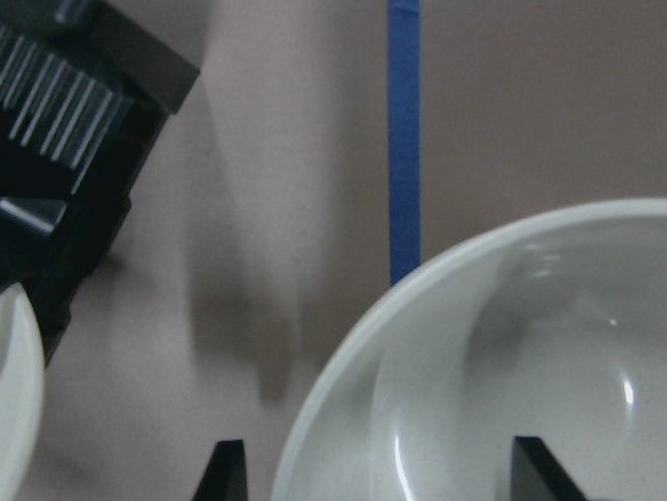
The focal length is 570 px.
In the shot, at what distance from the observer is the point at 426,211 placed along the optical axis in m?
0.181

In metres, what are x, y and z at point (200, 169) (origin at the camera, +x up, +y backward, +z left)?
(0.025, -0.177, 0.042)

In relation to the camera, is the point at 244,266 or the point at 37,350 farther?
the point at 244,266

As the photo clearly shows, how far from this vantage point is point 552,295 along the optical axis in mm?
185

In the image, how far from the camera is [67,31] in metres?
0.099

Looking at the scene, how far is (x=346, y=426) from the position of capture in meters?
0.167

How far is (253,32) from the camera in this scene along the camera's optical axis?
0.172 meters

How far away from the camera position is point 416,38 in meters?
0.173

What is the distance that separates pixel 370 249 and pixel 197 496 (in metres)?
0.091

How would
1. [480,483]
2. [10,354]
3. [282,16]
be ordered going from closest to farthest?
[10,354], [282,16], [480,483]

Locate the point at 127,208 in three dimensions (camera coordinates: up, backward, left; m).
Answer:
(0.013, -0.177, 0.064)

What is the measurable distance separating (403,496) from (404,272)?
72mm

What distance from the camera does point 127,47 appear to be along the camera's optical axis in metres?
0.119

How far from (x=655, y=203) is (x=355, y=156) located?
0.313 feet

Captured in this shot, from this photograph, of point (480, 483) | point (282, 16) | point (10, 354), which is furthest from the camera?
point (480, 483)

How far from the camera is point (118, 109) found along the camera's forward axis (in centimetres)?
15.4

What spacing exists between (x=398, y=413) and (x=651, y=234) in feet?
0.299

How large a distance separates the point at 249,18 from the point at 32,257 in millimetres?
92

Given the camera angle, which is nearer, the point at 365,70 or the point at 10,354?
the point at 10,354

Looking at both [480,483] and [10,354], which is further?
[480,483]

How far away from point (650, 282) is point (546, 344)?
0.124 feet

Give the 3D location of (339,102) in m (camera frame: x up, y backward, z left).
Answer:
(0.046, -0.175, -0.002)

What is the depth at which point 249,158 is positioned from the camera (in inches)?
6.98
